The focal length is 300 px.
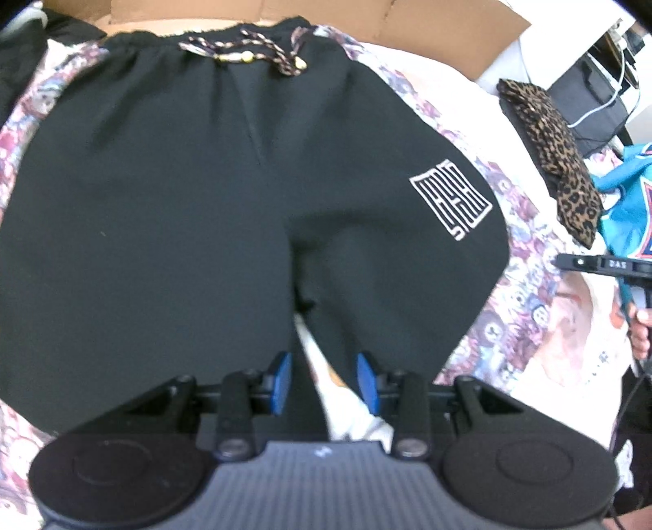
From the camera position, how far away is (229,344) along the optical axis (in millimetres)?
179

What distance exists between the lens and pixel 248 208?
0.698 ft

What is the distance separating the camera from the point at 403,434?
6.2 centimetres

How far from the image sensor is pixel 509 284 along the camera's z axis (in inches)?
10.30

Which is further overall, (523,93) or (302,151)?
(523,93)

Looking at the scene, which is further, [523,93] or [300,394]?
[523,93]

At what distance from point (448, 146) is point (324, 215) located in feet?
0.675

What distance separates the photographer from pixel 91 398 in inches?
5.58

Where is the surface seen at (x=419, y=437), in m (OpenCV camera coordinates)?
(0.023, 0.035, 0.061)

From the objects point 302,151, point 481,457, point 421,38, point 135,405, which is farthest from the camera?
point 421,38

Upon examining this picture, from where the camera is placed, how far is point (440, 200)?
0.895 feet

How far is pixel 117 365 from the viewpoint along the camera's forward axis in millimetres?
154

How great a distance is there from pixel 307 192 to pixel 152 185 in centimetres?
12.2

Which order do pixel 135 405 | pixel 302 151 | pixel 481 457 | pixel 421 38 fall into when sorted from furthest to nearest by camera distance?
1. pixel 421 38
2. pixel 302 151
3. pixel 135 405
4. pixel 481 457

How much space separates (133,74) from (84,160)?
119 millimetres

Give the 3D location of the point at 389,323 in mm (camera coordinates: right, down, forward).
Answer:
(50, 28, 213)

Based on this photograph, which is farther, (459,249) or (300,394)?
(459,249)

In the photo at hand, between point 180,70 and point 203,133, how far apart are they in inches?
4.07

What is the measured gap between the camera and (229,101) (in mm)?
232

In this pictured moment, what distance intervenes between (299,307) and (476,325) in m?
0.154

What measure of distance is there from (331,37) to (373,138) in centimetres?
21.6

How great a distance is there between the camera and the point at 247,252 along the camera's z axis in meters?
0.203

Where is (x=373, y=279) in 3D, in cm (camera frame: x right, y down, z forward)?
(3.9, -0.3, 22.2)
